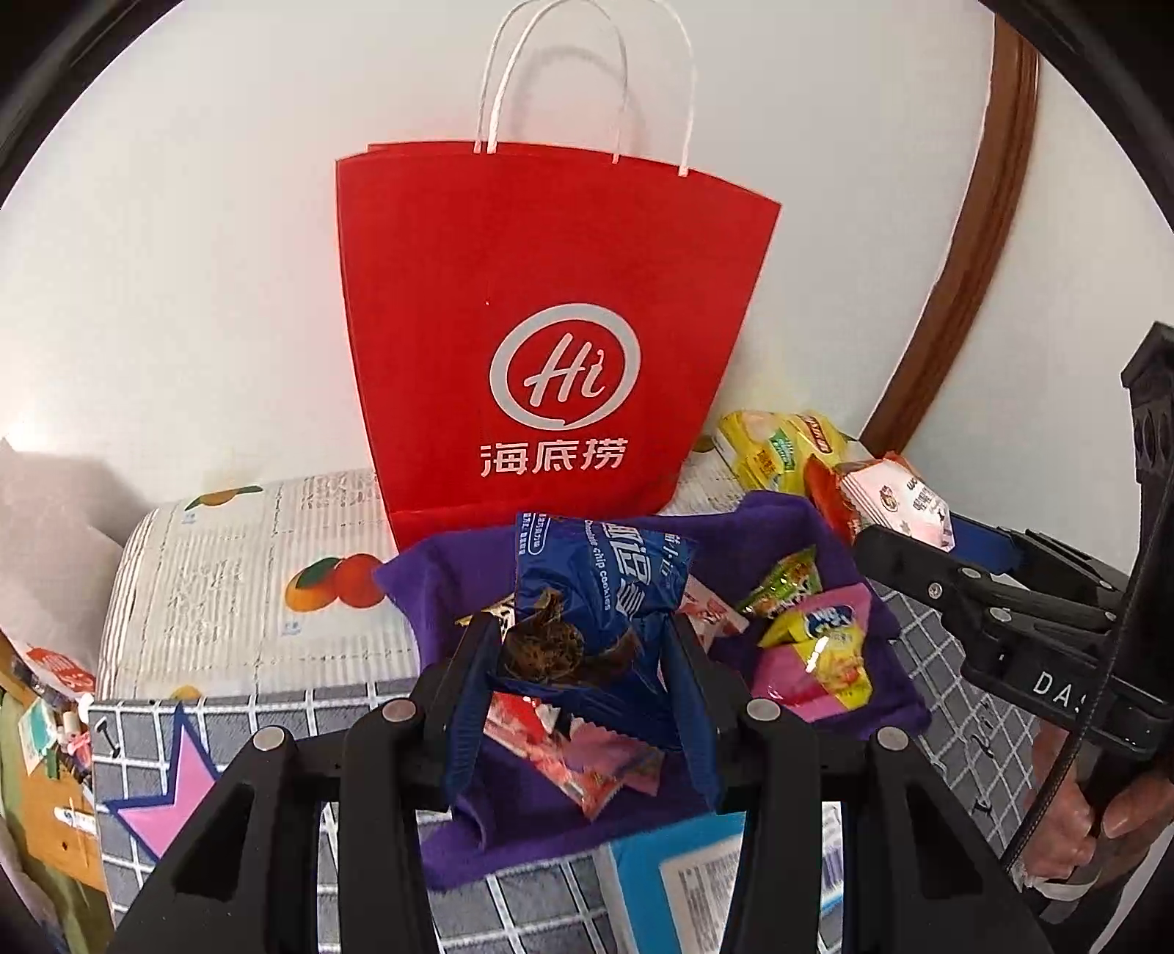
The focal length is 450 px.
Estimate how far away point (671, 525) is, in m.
0.339
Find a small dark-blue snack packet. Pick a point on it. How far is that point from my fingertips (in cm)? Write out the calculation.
Where the fingertips would meet: at (578, 627), depth ≈ 13.1 cm
Small dark-blue snack packet: at (596, 597), depth ≈ 11.2 cm
Forward = object depth - fingertip depth = 11.2 - 13.1 = -1.9 cm
Right of the fingertips ≈ 0.5 cm
Down from the fingertips ≈ -1.3 cm
Total distance = sqrt(forward^2 + right^2 + down^2) = sqrt((-1.9)^2 + 0.5^2 + (-1.3)^2) = 2.4 cm
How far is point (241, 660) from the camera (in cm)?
23.4
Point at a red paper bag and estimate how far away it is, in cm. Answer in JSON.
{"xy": [548, 306], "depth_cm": 20.4}
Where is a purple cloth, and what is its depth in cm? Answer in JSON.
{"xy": [511, 816], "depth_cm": 20.8}
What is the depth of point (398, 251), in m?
0.161
